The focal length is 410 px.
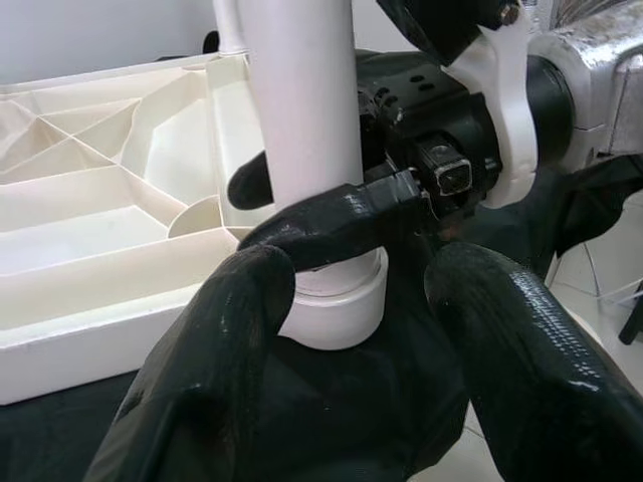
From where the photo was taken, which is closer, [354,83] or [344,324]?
[354,83]

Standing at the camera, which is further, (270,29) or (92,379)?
(92,379)

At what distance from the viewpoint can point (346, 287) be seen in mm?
175

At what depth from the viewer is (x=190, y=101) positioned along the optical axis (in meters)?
0.38

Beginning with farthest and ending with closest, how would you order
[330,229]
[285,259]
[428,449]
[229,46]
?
[229,46], [428,449], [330,229], [285,259]

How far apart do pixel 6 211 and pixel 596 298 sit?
1.06 m

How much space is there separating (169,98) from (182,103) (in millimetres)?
18

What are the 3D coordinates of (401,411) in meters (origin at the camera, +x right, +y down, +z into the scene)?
(0.034, 0.075, 0.183)

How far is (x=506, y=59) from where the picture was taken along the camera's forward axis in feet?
0.41

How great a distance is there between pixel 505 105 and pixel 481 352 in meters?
0.10

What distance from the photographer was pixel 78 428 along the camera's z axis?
0.16 m

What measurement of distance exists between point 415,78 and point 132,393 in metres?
0.14

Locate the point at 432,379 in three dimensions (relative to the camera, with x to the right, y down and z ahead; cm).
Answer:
(5.0, 6.3, 19.1)

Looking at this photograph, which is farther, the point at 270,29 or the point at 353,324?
the point at 353,324

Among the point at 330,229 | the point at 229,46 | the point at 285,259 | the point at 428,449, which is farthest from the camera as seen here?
the point at 229,46

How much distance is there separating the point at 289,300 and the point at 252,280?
2.4cm

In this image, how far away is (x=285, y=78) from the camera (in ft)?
0.42

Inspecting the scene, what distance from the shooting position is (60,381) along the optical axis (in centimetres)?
16.5

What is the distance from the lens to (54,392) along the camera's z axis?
16.9cm

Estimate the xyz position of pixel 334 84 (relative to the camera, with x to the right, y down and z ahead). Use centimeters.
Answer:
(0.3, -5.1, 13.2)

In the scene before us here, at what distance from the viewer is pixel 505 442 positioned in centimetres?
6.7

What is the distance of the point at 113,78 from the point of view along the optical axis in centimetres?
40.0

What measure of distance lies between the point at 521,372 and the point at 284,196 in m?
0.11
